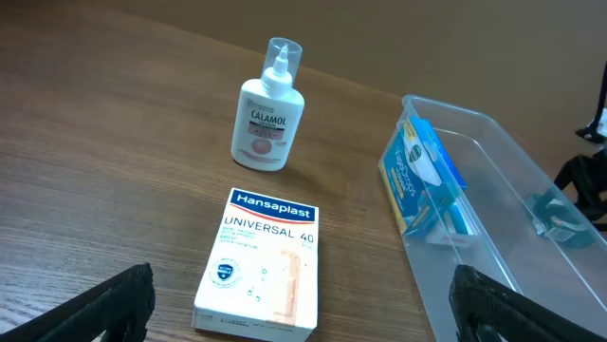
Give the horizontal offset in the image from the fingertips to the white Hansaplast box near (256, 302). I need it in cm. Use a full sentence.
The left-right offset of the white Hansaplast box near (256, 302) with respect to the end effector is 3.1 centimeters left.
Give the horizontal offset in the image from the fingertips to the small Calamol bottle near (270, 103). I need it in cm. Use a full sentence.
The left-right offset of the small Calamol bottle near (270, 103) with respect to the end effector is 3.1 centimeters left.
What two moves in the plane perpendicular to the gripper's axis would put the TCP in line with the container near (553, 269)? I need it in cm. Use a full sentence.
To line the gripper up with the container near (553, 269) in its own frame, it should move 23.4 centimeters right and 13.5 centimeters down.
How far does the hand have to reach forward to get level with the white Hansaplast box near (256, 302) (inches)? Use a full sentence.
The fingertips would draw even with the white Hansaplast box near (256, 302) after a forward move of 2.9 inches.
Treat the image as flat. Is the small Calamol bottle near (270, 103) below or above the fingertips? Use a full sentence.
In the image, the small Calamol bottle near (270, 103) is above the fingertips.
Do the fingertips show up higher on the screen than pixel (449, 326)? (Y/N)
Y.
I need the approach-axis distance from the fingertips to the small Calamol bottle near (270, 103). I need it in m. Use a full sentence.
The approach-axis offset between the TCP and the small Calamol bottle near (270, 103) is 0.215 meters.
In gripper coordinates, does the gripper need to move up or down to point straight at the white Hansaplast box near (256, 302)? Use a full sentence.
In the end effector's frame, the vertical direction toward the white Hansaplast box near (256, 302) is down.
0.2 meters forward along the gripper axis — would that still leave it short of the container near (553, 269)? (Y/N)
N.
